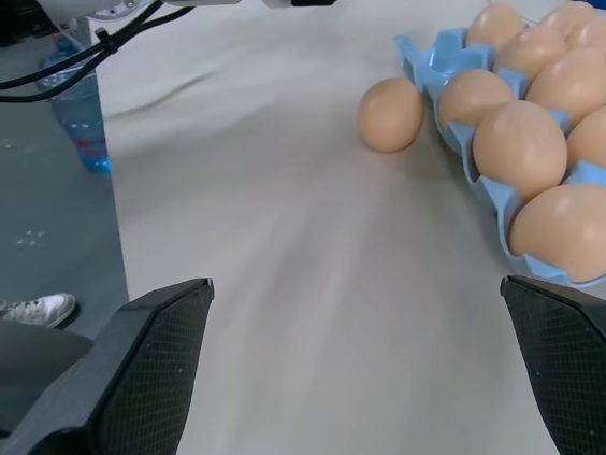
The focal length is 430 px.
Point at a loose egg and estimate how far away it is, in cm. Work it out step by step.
Position in the image: (391, 113)
Edges: (391, 79), (391, 152)
Apparent size = 152 - 79 = 73 px
Actual size ≈ 4.2 cm
Distance = focal length · actual size / apparent size = 430 · 4.2 / 73 = 24.7 cm
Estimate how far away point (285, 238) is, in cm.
22.8
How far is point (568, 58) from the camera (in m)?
0.24
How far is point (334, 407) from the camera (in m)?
0.16
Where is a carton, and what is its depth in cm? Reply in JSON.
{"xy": [498, 204], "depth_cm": 19.3}
